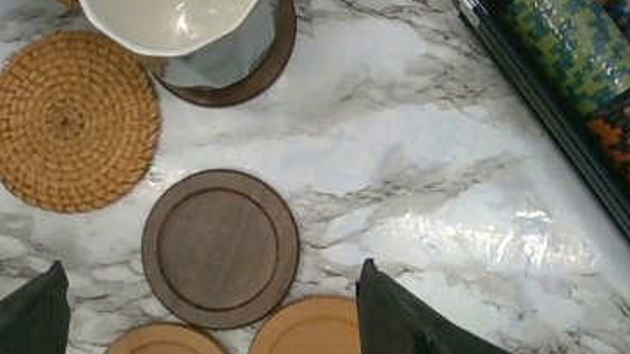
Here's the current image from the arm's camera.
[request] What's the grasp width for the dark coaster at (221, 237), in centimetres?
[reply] 8.8 cm
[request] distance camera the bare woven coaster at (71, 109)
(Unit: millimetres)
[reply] 397 mm
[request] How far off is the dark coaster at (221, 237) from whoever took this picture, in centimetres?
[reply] 38.1 cm
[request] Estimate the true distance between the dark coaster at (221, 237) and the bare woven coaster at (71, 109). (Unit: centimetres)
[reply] 11.6 cm
